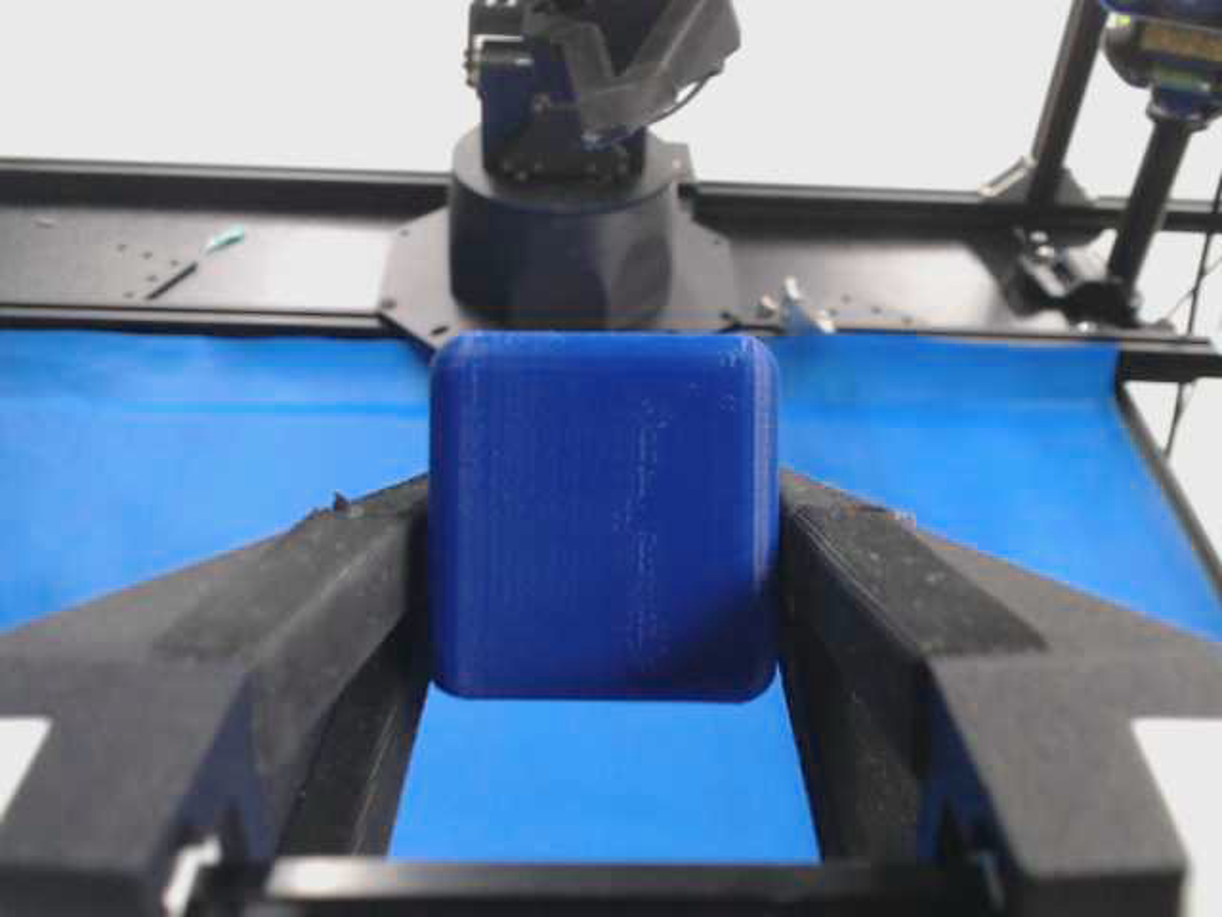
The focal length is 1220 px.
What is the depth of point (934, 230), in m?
0.79
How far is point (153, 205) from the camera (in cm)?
77.9
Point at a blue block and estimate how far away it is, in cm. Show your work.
Location: (600, 516)
Edge pixels: (600, 698), (605, 335)
Span in pixels = √((605 - 600)² + (698 - 335)²) = 363 px
True span ≈ 4.0 cm
Depth = focal length × true span / span in pixels = 1220 × 4.0 / 363 = 13.4 cm
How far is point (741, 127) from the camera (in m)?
0.92
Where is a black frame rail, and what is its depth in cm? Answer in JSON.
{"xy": [189, 184], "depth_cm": 78.0}
